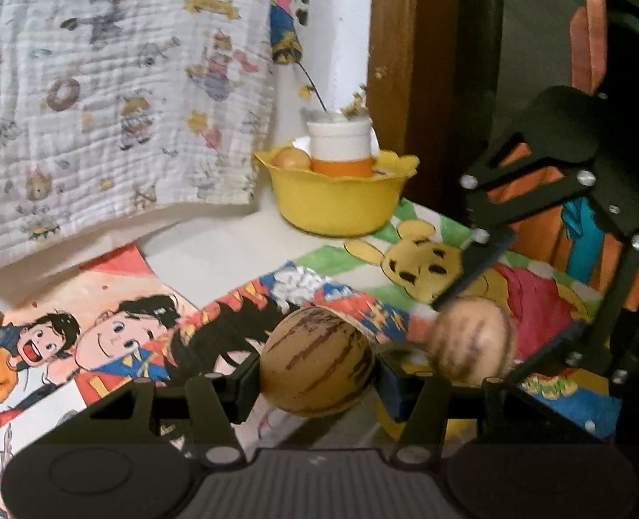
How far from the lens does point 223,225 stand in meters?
0.455

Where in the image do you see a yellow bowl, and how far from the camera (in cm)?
[337,197], 37.5 cm

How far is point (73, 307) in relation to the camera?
0.923ft

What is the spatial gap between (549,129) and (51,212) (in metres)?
0.398

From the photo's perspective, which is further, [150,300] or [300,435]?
[150,300]

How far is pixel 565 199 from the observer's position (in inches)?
4.60

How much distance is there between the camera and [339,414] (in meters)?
0.206

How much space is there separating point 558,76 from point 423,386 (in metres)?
0.673

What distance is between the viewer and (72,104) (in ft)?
0.726

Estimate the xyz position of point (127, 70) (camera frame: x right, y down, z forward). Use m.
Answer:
(-0.198, -0.201, 0.253)

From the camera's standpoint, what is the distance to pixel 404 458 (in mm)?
55

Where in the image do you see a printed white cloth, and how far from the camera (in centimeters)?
[109,96], 25.1 centimeters

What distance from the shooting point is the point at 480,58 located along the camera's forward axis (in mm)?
512

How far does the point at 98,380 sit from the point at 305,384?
0.194 meters

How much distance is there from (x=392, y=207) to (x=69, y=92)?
413mm

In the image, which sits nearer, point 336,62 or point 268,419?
point 268,419

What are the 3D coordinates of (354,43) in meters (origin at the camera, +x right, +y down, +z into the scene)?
(0.060, -0.375, 0.469)

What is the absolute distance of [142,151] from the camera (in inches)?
12.03

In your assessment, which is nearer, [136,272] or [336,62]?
[136,272]
